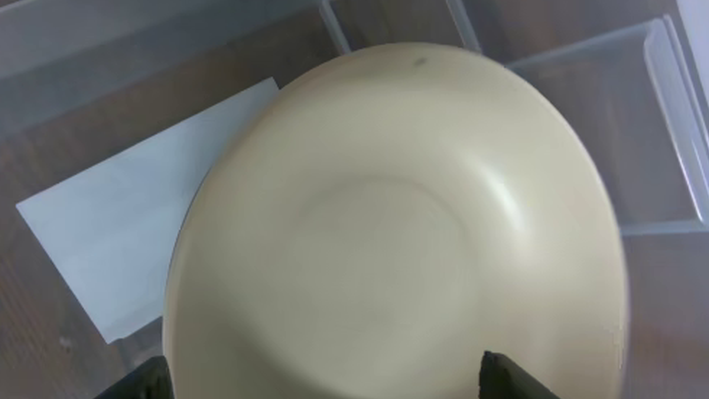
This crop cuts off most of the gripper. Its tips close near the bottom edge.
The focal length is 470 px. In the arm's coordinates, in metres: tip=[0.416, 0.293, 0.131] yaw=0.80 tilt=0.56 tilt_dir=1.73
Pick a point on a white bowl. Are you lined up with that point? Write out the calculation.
White bowl: at (400, 240)
Where the gripper would land: (233, 304)
Error right in the image ≈ 0.080 m
Error up in the image ≈ 0.023 m
Image right, in the arm's axes = (cos(yaw), sin(yaw)) = (cos(0.80), sin(0.80)) = (0.697, 0.717)
Image up, in the arm's axes = (-sin(yaw), cos(yaw)) = (-0.717, 0.697)
Move = error right × image right + error up × image up = 0.080 × (0.697, 0.717) + 0.023 × (-0.717, 0.697) = (0.039, 0.073) m
Target = tip + move = (0.416, 0.293) + (0.039, 0.073) = (0.455, 0.366) m
Distance to move = √(0.039² + 0.073²) = 0.083 m
Lined up (within 0.02 m)? 0.083 ≥ 0.02, so no
